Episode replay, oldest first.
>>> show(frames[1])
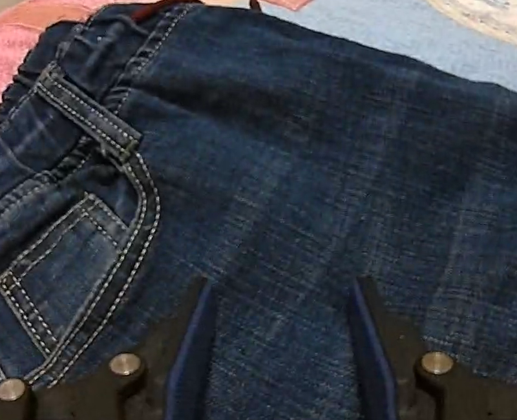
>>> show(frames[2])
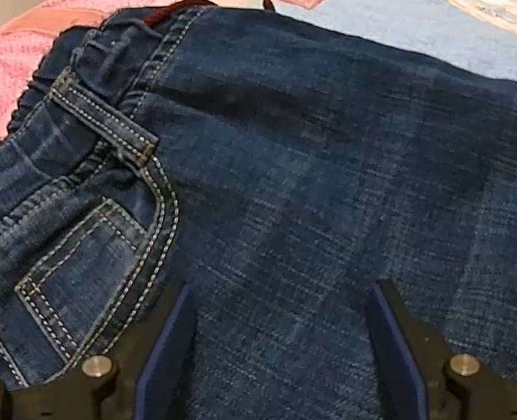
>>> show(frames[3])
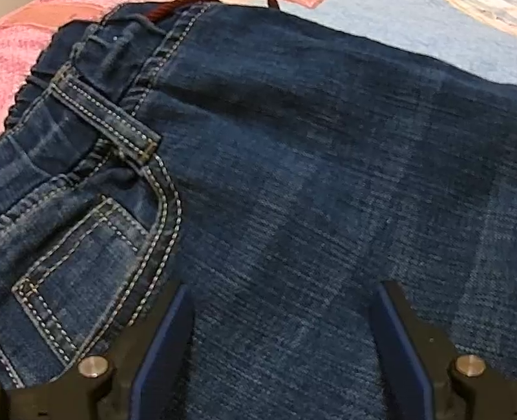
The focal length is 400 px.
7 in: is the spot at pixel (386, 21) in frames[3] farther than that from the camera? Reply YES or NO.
YES.
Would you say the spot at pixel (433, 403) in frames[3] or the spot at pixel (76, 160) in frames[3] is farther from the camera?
The spot at pixel (76, 160) in frames[3] is deeper.
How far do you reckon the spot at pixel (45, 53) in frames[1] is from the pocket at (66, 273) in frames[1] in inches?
About 4.9 in, straight-line.
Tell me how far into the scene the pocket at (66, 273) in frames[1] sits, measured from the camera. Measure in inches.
About 5.2 in from the camera.
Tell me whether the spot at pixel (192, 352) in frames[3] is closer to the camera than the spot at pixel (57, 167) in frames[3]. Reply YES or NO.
YES.
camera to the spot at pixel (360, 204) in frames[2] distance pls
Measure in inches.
Maybe 5.0 in.
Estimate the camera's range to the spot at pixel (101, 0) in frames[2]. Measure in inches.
The spot at pixel (101, 0) in frames[2] sits about 11.6 in away.
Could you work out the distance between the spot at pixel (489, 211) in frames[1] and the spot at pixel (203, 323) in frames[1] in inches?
It's about 3.8 in.
